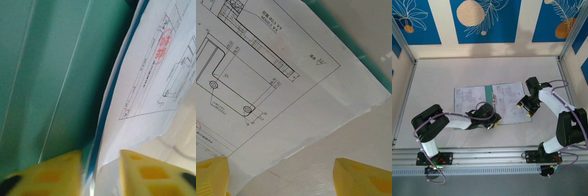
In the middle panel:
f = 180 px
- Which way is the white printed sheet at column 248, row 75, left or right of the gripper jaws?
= left
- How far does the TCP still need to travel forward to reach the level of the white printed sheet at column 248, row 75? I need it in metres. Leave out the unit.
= 0.067
